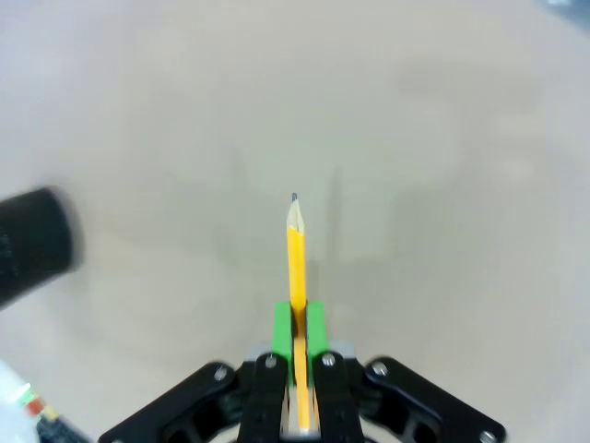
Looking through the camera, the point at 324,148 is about 6.7 inches away.
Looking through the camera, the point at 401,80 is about 5.9 inches away.
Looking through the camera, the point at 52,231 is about 8.3 inches away.
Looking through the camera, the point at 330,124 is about 6.6 inches away.
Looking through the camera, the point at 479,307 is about 6.9 inches away.
